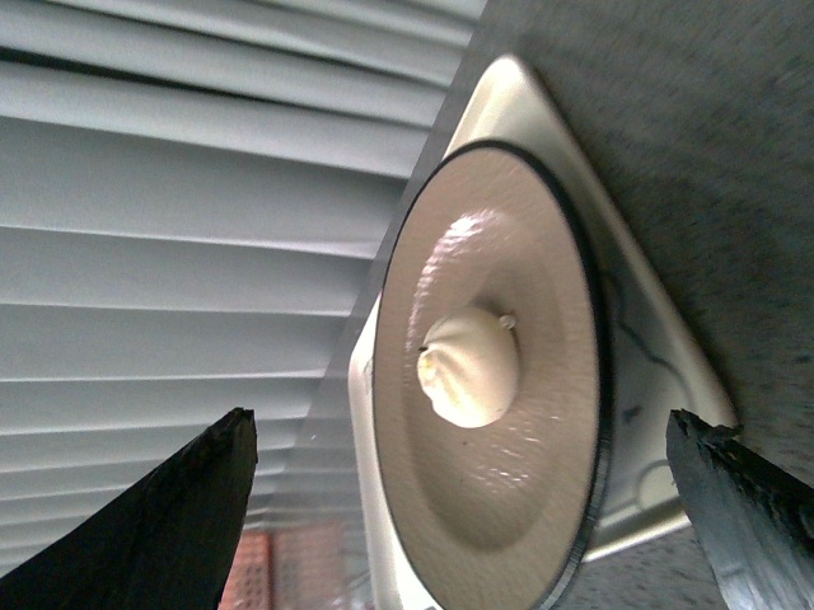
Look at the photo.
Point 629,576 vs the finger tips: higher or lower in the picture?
Lower

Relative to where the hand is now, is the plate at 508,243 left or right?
Right

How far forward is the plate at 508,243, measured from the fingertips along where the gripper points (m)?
About 0.141 metres

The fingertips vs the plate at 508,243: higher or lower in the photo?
Lower

